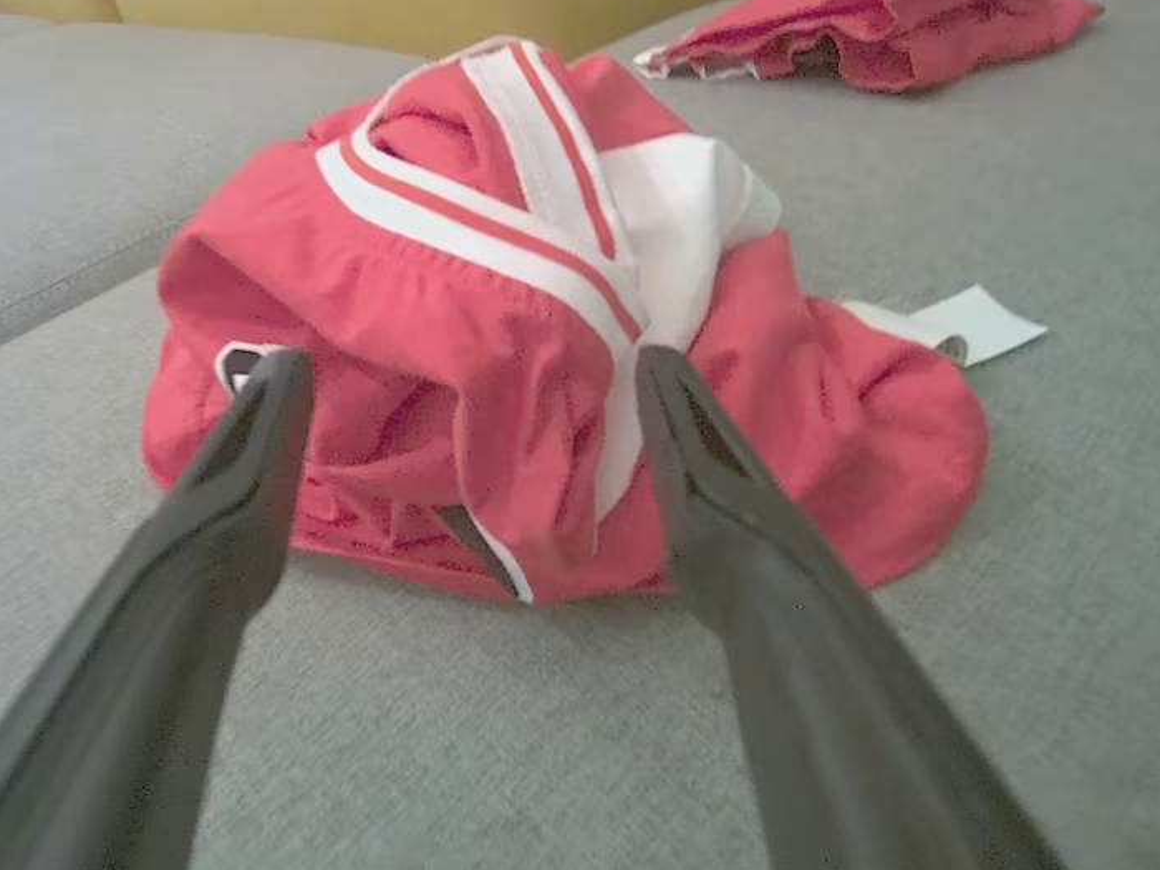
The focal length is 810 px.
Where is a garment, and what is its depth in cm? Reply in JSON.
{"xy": [499, 231], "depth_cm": 15.9}
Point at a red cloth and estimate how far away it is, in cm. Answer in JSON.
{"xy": [918, 24], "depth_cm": 36.2}
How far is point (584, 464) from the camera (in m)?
0.151
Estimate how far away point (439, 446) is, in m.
0.171
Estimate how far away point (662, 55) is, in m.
0.452
